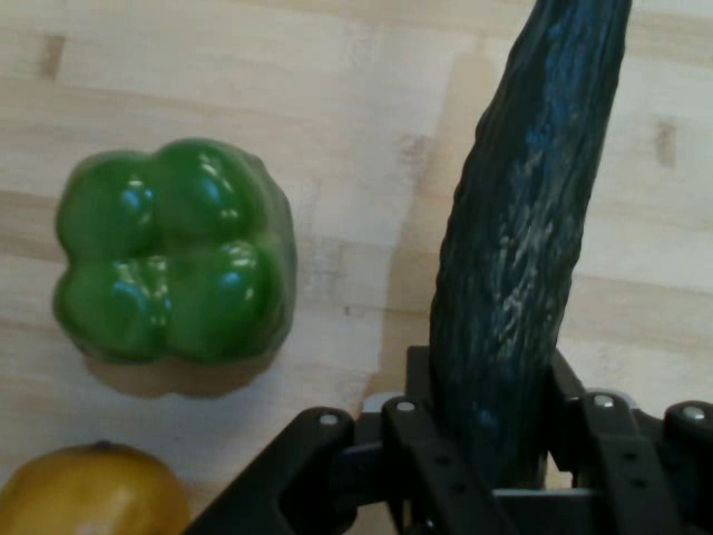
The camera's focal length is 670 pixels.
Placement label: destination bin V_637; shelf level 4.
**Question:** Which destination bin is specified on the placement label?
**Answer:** Bin V_637

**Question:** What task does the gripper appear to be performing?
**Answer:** The gripper appears to be picking up or moving a long, dark green vegetable.

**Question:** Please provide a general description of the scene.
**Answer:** A black gripper holds a long, dark green, wrinkled item resembling a cucumber above a light wooden surface. A glossy green bell pepper sits to the left, and a rounded yellow-orange item is partly visible in the lower left corner.

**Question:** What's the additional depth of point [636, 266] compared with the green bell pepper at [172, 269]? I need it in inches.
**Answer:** 3

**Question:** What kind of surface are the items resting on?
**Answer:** The items are resting on a light-coloured wooden surface with visible grain.

